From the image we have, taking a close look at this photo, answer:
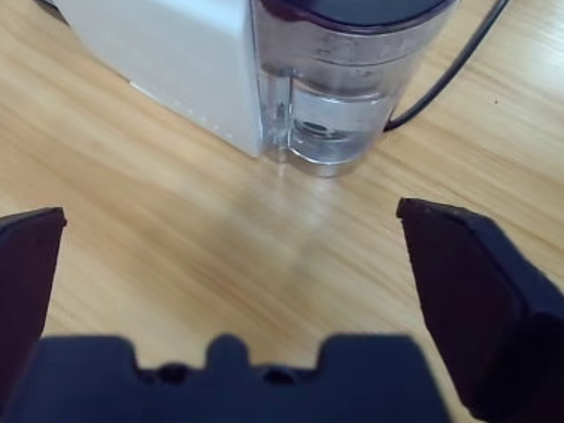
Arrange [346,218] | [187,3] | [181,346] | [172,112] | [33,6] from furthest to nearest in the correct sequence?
1. [33,6]
2. [172,112]
3. [346,218]
4. [181,346]
5. [187,3]

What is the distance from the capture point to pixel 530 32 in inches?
14.40

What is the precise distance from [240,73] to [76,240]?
0.615 ft

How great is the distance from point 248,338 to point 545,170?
0.239 meters

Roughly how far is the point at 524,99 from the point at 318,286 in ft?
0.673

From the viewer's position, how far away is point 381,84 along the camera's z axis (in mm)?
217

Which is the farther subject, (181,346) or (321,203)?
(321,203)

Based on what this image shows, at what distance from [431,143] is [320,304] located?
0.144m

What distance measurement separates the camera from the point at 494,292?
86 mm

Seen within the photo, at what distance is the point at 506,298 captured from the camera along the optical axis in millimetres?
83

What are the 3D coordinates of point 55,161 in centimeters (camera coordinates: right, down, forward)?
(-18.1, -4.1, 33.9)

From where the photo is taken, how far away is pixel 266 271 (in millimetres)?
316

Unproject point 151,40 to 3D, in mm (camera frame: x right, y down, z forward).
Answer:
(-77, -101, 259)

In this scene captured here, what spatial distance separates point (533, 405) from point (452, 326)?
2.1 centimetres

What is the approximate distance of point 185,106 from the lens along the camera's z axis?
0.326 m

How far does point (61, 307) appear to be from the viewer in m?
0.307

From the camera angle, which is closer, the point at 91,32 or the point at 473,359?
the point at 473,359

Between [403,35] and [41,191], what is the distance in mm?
287

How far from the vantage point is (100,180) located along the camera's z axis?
335 mm

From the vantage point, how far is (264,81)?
23.5cm

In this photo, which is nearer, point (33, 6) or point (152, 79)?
point (152, 79)

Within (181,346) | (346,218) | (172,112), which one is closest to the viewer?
(181,346)

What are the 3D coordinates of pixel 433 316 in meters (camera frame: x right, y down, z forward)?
(0.035, 0.025, 0.108)
